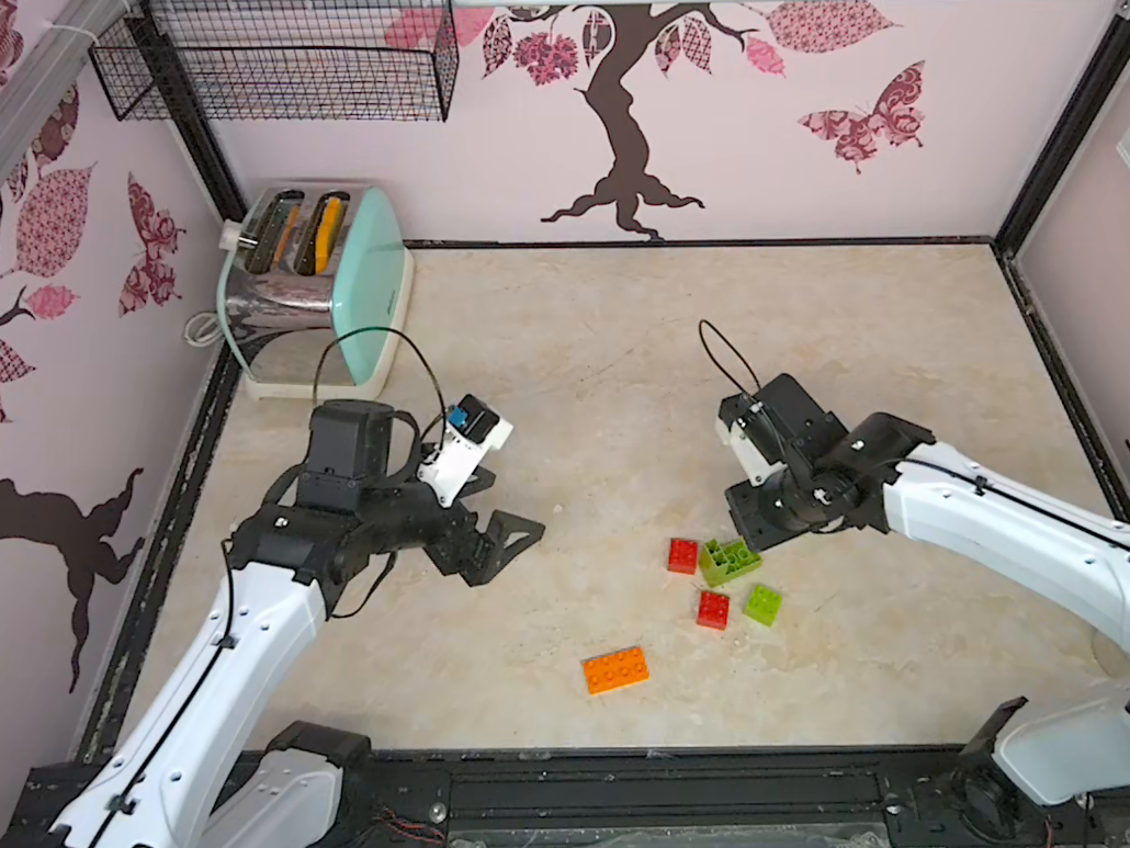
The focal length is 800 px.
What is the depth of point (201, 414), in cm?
110.6
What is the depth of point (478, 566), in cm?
68.8
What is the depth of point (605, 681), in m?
0.828
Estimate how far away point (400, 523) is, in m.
0.665
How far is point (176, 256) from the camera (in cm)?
106.2
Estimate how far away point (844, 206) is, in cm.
122.7
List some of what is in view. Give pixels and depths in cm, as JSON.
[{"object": "black base rail", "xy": [993, 805], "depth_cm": 65.2}, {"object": "small green lego brick", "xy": [765, 605], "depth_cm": 86.6}, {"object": "orange long lego brick", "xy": [617, 669], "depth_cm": 83.0}, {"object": "red lego brick", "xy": [714, 610], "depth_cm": 85.9}]
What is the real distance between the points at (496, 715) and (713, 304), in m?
0.618
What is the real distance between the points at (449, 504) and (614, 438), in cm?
36.9
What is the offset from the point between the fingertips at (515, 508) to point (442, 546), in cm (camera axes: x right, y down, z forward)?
-5.5, 1.4, -8.4
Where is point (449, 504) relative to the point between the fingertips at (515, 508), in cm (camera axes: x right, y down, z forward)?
-4.8, -2.5, -9.1
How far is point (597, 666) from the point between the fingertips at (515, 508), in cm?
20.5
